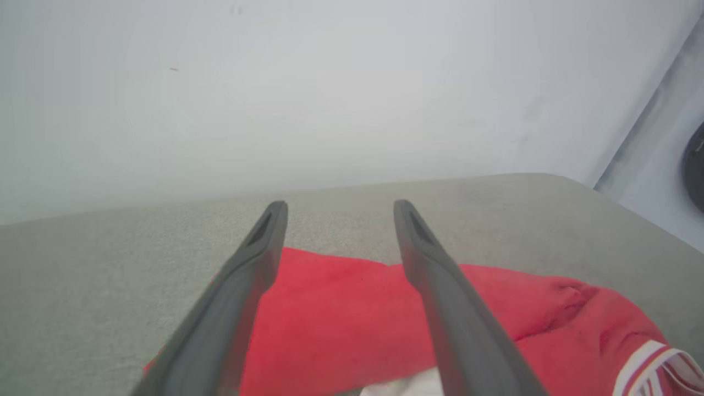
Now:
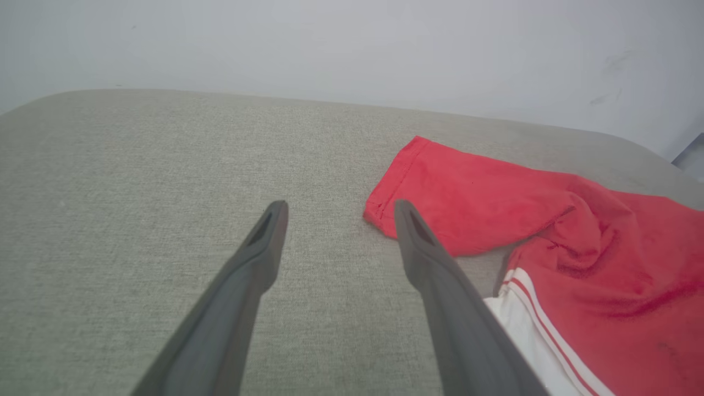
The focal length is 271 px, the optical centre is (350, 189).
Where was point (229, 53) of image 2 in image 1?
[183, 154]
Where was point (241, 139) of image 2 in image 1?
[198, 277]
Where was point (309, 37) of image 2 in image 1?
[264, 130]
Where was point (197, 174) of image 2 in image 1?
[151, 341]
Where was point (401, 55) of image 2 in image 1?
[355, 135]
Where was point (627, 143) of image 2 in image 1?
[573, 194]
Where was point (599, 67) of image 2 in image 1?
[535, 120]
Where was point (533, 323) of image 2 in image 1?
out of view
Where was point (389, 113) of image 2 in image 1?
[349, 206]
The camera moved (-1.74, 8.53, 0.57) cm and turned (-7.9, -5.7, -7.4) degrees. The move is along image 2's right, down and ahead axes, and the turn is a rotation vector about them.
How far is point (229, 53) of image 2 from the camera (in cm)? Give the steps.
In image 1: (183, 154)
Lens distortion: small
Corrected for the turn = (183, 154) rotated by (7.9, 5.7, 7.4) degrees = (222, 99)
Disparity in y = 99 − 53 = 46 px
Pixels from centre = 99 − 189 = -90 px
Depth = (focal length × move down − pixels from centre × move ahead) ÷ disparity = (271 × 8.53 − (-90) × 0.57) ÷ 46 = (2311.63 − (-51.3)) ÷ 46 = 2362.93 ÷ 46 = 51.4 cm
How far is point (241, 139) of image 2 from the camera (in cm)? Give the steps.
In image 1: (198, 277)
Lens distortion: small
Corrected for the turn = (198, 277) rotated by (7.9, 5.7, 7.4) degrees = (229, 217)
Disparity in y = 217 − 139 = 78 px
Pixels from centre = 217 − 189 = 28 px
Depth = (focal length × move down − pixels from centre × move ahead) ÷ disparity = (271 × 8.53 − 28 × 0.57) ÷ 78 = (2311.63 − 15.96) ÷ 78 = 2295.67 ÷ 78 = 29.4 cm
